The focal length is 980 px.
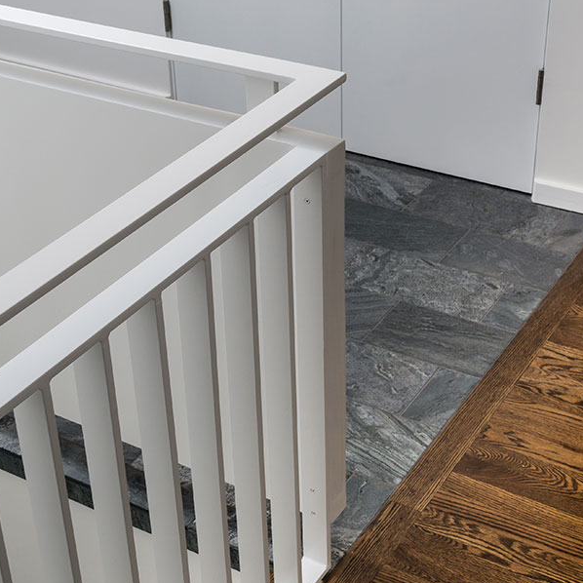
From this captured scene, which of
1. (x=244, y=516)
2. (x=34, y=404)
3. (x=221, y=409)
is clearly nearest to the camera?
(x=34, y=404)

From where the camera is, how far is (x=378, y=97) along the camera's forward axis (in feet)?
9.31

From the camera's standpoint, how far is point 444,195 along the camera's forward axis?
2.73 metres

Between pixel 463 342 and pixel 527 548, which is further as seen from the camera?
pixel 463 342

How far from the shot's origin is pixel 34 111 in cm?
154

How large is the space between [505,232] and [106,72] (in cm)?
156

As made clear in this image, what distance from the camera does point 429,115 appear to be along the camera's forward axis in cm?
278

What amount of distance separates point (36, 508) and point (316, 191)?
527 mm

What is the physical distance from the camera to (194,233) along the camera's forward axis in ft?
3.48

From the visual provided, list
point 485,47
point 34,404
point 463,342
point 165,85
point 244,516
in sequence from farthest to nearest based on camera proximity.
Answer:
point 165,85
point 485,47
point 463,342
point 244,516
point 34,404

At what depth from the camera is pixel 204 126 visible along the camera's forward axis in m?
1.32

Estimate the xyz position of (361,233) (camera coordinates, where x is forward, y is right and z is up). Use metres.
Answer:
(2.58, 0.18, 0.15)

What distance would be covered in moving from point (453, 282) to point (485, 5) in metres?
0.75

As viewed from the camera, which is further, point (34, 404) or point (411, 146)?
point (411, 146)

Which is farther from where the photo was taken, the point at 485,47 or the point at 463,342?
the point at 485,47

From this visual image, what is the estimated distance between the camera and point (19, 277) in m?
0.83

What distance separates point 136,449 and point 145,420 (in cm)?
80

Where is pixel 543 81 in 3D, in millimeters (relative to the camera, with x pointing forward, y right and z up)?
(2541, 653, 544)

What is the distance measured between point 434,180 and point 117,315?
1986 millimetres

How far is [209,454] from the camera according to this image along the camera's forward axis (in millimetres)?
1178

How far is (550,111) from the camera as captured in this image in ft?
8.42

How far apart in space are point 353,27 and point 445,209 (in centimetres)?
59

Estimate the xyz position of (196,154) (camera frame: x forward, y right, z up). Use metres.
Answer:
(1.03, -0.10, 0.14)
